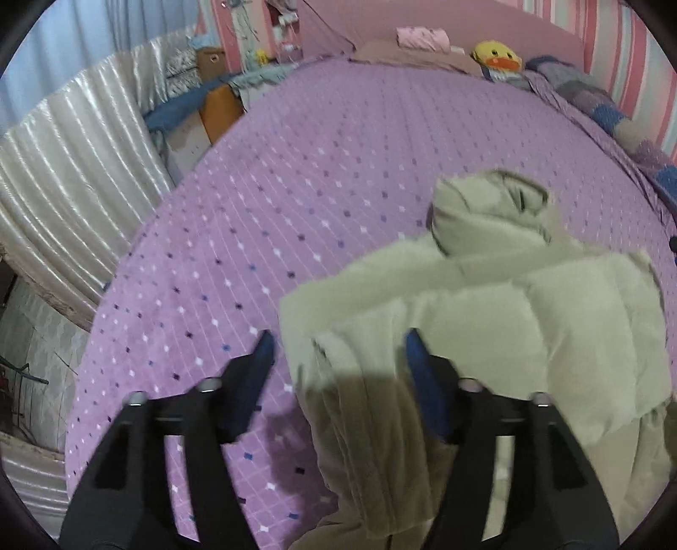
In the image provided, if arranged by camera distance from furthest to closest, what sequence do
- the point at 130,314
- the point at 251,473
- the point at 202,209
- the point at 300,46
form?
the point at 300,46
the point at 202,209
the point at 130,314
the point at 251,473

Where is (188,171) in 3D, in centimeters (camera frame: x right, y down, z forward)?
(-89.5, -58.9, 130.1)

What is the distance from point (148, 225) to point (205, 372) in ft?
1.14

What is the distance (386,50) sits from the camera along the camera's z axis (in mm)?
985

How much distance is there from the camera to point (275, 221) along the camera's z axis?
1.140ft

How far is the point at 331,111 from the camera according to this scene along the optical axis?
0.58 meters

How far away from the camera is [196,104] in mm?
1144

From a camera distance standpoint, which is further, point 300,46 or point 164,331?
point 300,46

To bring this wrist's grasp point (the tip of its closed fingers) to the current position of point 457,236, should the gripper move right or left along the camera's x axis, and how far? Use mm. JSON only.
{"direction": "right", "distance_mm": 128}

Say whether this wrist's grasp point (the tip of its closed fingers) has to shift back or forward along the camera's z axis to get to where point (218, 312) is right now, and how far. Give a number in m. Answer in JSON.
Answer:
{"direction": "forward", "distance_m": 0.142}

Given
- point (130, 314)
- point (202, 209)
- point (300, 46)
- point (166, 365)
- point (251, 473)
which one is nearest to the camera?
point (251, 473)

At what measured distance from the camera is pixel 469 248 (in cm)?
24.9

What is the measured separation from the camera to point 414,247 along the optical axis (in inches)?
10.90

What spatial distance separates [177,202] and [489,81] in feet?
4.53

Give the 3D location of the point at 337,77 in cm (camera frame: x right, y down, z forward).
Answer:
(-0.3, -73.3, 80.0)

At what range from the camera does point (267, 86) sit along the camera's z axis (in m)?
1.26

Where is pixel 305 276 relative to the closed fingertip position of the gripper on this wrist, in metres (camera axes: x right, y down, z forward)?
(-0.037, -0.027, 0.167)

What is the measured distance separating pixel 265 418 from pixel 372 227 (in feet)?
0.84

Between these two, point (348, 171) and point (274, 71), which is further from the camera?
point (274, 71)

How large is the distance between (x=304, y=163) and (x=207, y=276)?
0.27 m

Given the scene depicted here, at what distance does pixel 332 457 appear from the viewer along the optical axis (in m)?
0.13

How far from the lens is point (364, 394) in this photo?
0.422ft

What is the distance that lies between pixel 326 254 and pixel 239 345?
146 mm

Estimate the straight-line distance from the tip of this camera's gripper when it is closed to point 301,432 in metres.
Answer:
0.13

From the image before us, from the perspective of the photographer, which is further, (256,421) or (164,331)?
(164,331)

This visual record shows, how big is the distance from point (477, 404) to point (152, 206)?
1.48 meters

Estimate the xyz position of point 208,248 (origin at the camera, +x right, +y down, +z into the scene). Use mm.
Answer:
(-177, -29, 326)
